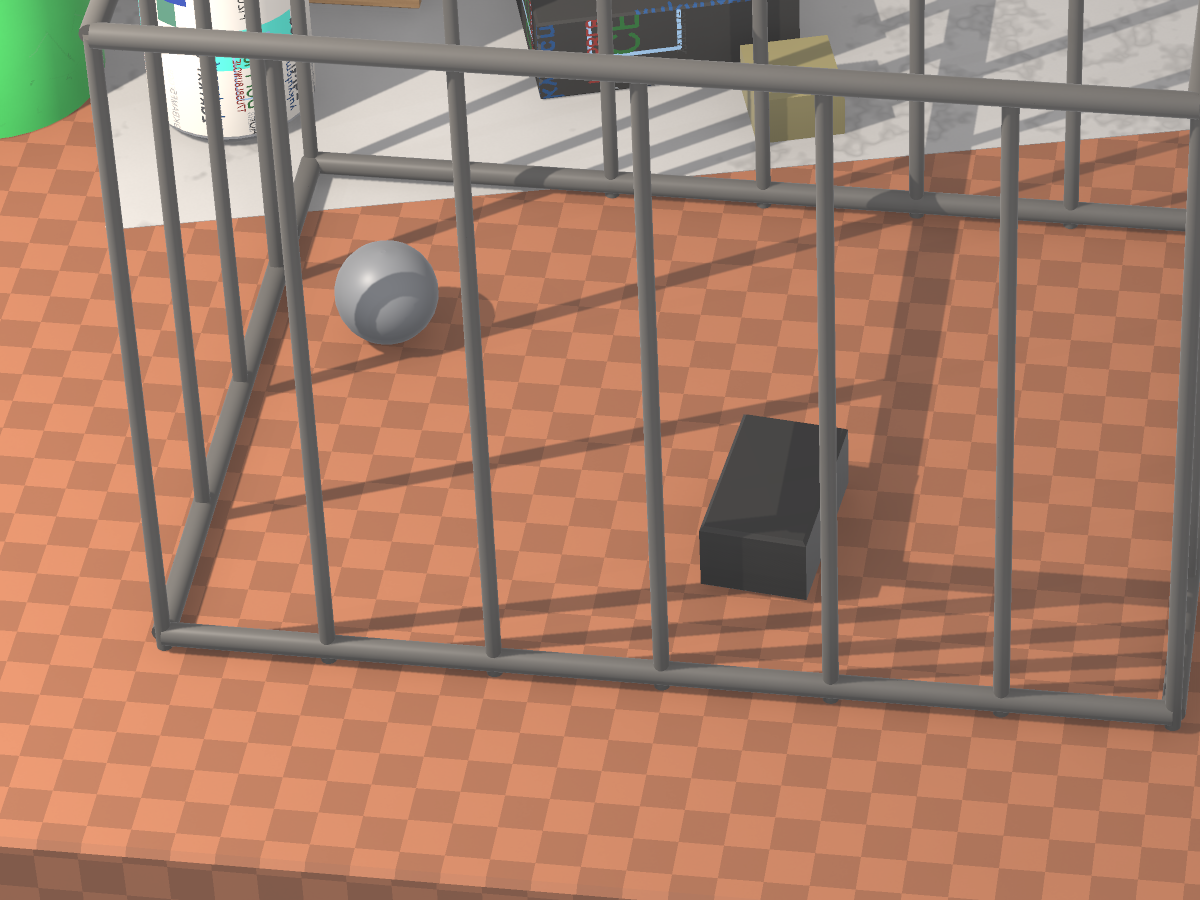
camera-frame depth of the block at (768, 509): 1.5 metres
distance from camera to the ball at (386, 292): 1.6 metres
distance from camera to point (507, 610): 1.5 metres
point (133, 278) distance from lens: 1.7 metres
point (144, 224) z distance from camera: 1.7 metres
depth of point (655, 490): 1.5 metres
